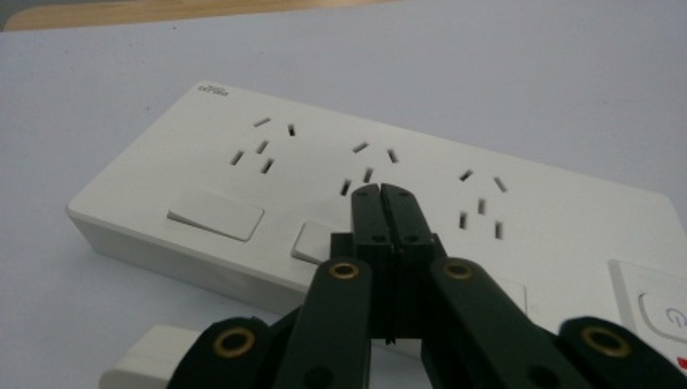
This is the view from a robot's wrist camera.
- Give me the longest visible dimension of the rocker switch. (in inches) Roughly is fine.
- Maybe 1 in.
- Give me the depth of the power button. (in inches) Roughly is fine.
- Around 4 in.
